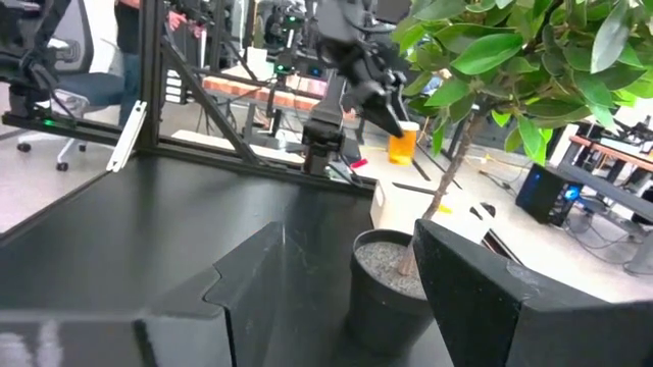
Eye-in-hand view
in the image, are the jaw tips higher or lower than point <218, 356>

The jaw tips are higher in the image.

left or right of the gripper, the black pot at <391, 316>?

Should be right.

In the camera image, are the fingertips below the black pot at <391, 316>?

No.

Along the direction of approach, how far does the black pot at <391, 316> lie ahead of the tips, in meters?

Approximately 0.160 meters.

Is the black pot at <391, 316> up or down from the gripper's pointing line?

It's down in the gripper's frame.

